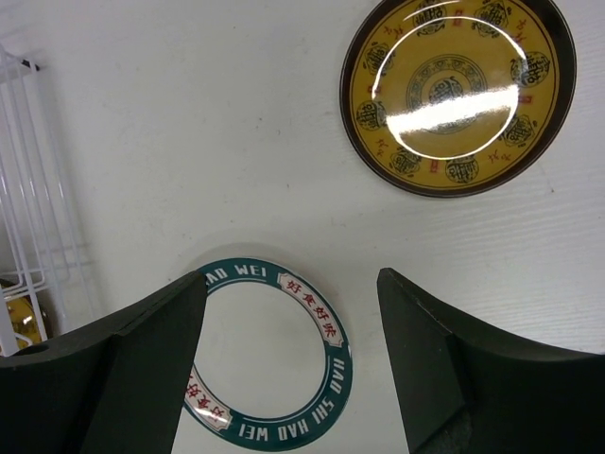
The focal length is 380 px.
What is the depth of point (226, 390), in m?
0.349
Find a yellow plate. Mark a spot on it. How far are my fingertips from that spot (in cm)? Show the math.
Where the fingertips would meet: at (291, 278), depth ≈ 14.9 cm
Yellow plate: at (457, 87), depth ≈ 26.1 cm
Forward = object depth − fingertip depth = 26.1 − 14.9 = 11.2 cm
Right of the fingertips ≈ 11.3 cm
Down from the fingertips ≈ -11.9 cm
Distance = √(forward² + right² + down²) = √(11.2² + 11.3² + (-11.9)²) = 19.9 cm
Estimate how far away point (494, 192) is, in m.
0.269
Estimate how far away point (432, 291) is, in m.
0.292
